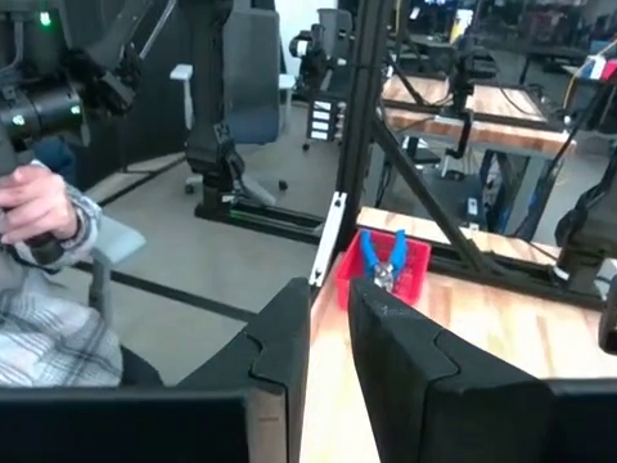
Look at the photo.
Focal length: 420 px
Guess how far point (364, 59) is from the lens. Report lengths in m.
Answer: approximately 0.567 metres
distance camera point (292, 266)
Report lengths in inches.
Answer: approximately 84.8 inches
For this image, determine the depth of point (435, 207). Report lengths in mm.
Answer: approximately 634 millimetres
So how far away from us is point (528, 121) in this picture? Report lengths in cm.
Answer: approximately 156.5 centimetres
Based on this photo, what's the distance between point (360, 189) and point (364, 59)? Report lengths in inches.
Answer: approximately 7.5 inches
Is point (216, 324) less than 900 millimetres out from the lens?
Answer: no
